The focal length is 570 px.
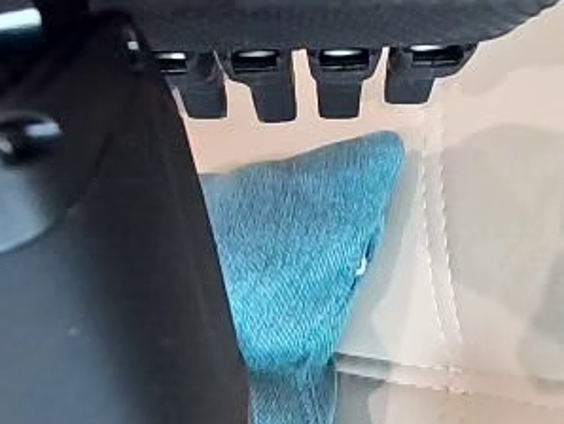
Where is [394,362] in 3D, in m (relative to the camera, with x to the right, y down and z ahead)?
(0.041, 0.054, 0.207)

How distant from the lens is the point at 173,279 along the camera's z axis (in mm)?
61

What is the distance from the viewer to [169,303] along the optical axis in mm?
60

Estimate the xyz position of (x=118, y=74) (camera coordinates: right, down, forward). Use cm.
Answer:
(-1.6, -1.4, 5.7)

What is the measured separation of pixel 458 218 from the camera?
203mm

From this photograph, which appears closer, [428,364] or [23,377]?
[23,377]

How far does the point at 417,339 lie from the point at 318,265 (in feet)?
0.158

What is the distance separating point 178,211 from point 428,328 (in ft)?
0.522

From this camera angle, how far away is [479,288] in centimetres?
19.5

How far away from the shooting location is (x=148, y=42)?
0.072 metres

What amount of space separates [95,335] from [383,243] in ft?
0.558

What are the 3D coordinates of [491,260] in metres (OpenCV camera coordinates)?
(0.071, 0.016, 0.195)

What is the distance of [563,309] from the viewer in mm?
178

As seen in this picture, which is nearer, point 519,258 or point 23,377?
point 23,377

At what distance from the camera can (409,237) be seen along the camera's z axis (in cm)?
21.0

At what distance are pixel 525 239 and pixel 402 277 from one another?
0.044m

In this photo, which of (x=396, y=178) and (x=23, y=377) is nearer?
(x=23, y=377)

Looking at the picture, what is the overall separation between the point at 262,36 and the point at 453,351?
15.7 cm

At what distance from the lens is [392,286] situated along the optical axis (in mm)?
210

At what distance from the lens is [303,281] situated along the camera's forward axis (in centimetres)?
18.8

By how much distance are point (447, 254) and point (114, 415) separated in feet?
0.545
